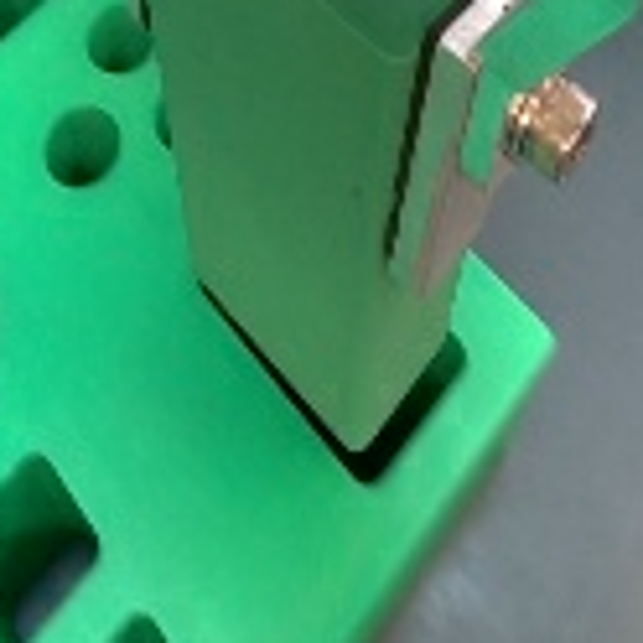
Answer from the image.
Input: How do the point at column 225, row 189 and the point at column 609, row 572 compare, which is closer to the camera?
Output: the point at column 225, row 189
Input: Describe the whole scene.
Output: A bright green board with round and rectangular holes sits over a plain grey surface. A green block-like piece stands upright in a rectangular slot near one corner of the board. Beside it, at the upper right, is a bracket-like part with a shiny brass-coloured piece.
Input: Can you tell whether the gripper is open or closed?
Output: Not clear from this view
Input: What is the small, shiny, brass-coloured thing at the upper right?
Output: It looks like a metal fastener, such as a bolt head or nut.
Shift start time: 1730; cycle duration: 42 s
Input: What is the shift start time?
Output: The shift start time is 1730.
